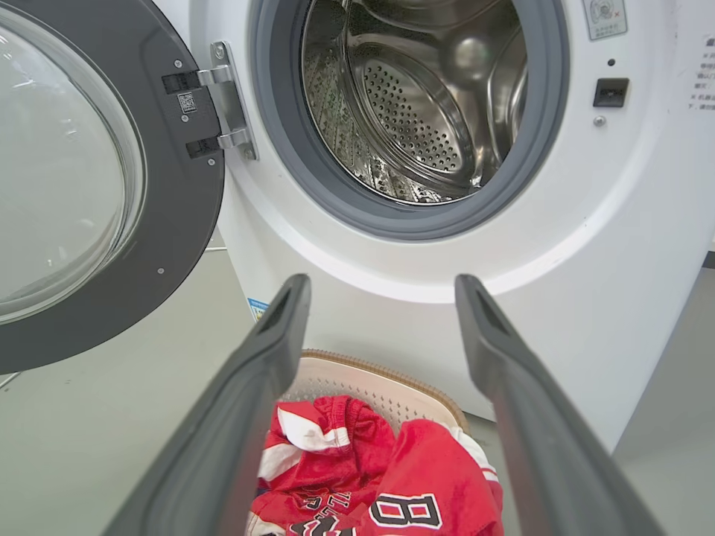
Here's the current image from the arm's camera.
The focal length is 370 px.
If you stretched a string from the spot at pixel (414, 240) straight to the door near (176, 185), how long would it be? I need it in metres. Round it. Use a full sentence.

Going straight from the spot at pixel (414, 240) to the door near (176, 185) covers 0.30 m.

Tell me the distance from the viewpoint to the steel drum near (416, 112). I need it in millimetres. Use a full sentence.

The steel drum near (416, 112) is at a depth of 735 mm.

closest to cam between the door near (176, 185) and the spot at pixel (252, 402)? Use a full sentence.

The nearer to the camera, of the door near (176, 185) and the spot at pixel (252, 402), is the spot at pixel (252, 402).

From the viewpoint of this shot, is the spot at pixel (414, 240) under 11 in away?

No

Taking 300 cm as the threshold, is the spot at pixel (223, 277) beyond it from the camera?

No

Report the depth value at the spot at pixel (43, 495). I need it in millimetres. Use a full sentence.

Along the camera's viewing axis, the spot at pixel (43, 495) is 581 mm out.

